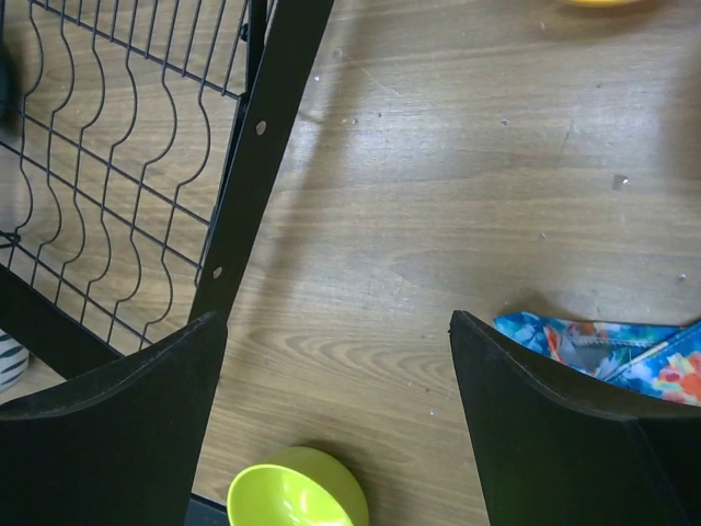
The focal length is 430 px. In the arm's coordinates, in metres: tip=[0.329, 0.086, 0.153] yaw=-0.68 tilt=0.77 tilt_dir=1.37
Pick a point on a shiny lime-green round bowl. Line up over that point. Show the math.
Shiny lime-green round bowl: pixel (296, 501)
Where the gripper would land: (434, 255)
Error right in the picture ≈ -0.112 m
Error up in the picture ≈ -0.216 m
Picture right, in the arm's axes = (cos(yaw), sin(yaw)) = (cos(-0.68), sin(-0.68)) = (0.778, -0.629)
Picture up, in the arm's axes = (-sin(yaw), cos(yaw)) = (0.629, 0.778)
Move = error right × picture right + error up × picture up = -0.112 × (0.778, -0.629) + (-0.216) × (0.629, 0.778) = (-0.223, -0.098) m
Goal = tip + move = (0.329, 0.086) + (-0.223, -0.098) = (0.106, -0.012) m
Distance to move = √((-0.223)² + (-0.098)²) = 0.244 m
Lined up before the move (within 0.02 m)? 0.244 ≥ 0.02, so no
